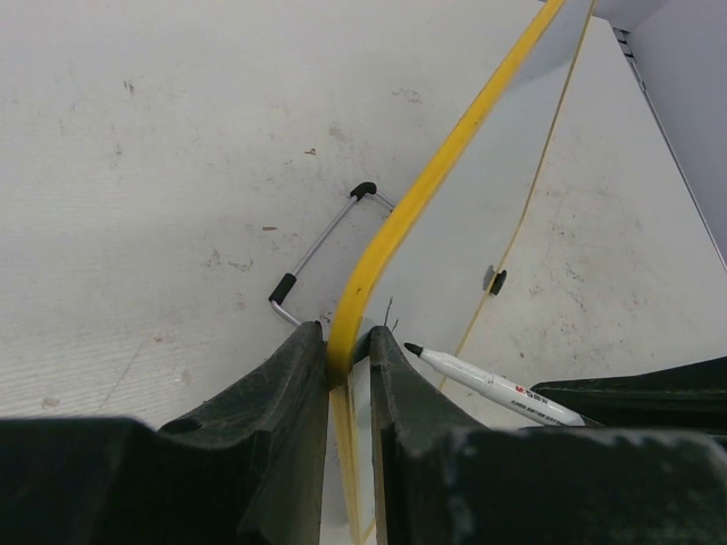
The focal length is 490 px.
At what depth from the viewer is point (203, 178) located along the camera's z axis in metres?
0.392

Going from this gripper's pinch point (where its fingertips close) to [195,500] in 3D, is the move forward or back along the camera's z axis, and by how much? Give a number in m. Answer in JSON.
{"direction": "back", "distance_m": 0.104}

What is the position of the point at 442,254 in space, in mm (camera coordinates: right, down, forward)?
(30, -7, 189)

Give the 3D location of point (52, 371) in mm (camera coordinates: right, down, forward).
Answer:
(-191, 61, 299)

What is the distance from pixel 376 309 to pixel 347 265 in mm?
293

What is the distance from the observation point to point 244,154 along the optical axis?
0.417m

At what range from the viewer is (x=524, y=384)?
47.4cm

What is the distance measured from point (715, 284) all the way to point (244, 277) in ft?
2.279

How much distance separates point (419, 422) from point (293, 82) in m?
0.452

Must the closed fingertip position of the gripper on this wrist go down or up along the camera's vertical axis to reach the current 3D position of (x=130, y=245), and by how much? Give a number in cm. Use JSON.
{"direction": "up", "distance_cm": 3.8}

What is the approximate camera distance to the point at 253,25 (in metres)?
0.473

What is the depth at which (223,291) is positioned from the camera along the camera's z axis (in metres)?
0.367

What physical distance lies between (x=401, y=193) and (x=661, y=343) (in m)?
0.388

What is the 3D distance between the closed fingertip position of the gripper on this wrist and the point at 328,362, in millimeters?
19

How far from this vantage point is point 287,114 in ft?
1.492

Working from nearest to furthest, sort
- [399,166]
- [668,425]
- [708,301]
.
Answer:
1. [668,425]
2. [399,166]
3. [708,301]

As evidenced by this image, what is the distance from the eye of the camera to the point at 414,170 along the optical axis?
50.5cm

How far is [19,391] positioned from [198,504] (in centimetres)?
31.0

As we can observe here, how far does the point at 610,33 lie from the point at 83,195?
2.869 ft

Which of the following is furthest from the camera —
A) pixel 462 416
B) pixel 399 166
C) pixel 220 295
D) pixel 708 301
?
pixel 708 301

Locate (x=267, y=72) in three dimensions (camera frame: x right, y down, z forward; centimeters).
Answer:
(-9.0, -18.7, 46.1)

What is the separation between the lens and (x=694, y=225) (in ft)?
2.450

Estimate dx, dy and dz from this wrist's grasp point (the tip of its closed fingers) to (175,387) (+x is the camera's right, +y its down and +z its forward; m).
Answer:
(-0.121, 0.059, 0.179)

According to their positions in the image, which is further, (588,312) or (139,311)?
(588,312)

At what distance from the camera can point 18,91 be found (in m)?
0.348

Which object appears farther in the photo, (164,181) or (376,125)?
(376,125)

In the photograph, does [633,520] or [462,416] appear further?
[462,416]
